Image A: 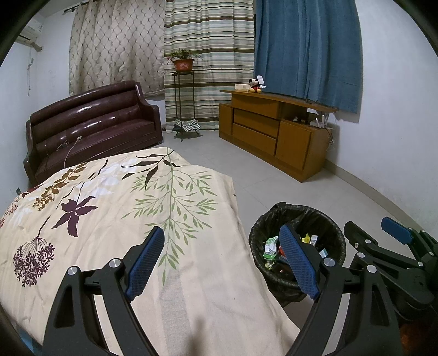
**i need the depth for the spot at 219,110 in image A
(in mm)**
2069 mm

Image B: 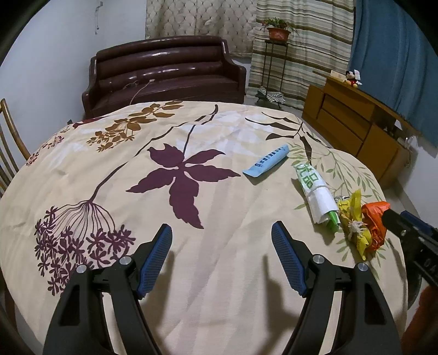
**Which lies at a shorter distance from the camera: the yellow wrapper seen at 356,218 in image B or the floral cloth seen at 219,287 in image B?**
The floral cloth

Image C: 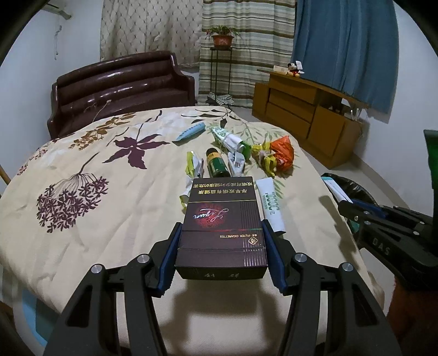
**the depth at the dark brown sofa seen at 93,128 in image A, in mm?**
1651 mm

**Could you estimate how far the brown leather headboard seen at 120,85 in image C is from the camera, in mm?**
1697 mm

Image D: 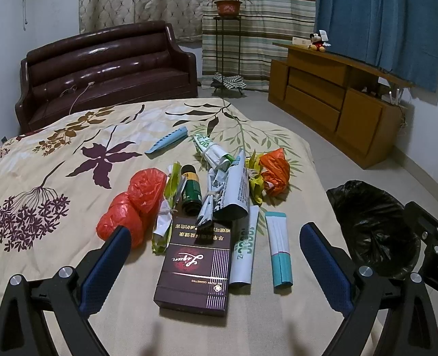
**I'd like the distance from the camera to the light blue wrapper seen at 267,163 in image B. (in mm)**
200 mm

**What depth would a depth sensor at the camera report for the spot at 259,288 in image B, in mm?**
112 mm

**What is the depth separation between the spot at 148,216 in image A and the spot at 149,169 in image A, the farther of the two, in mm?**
154 mm

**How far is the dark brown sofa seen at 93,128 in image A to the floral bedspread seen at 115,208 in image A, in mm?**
2164 mm

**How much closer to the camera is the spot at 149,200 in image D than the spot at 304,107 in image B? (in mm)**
1576 mm

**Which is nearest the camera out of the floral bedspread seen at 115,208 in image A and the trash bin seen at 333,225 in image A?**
The floral bedspread

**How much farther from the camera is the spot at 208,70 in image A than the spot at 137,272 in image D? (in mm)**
1888 mm

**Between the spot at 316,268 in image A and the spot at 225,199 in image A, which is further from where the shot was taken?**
The spot at 225,199 in image A

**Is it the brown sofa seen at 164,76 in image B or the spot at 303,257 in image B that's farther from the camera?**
The brown sofa seen at 164,76 in image B

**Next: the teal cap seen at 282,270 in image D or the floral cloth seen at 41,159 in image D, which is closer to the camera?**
The teal cap

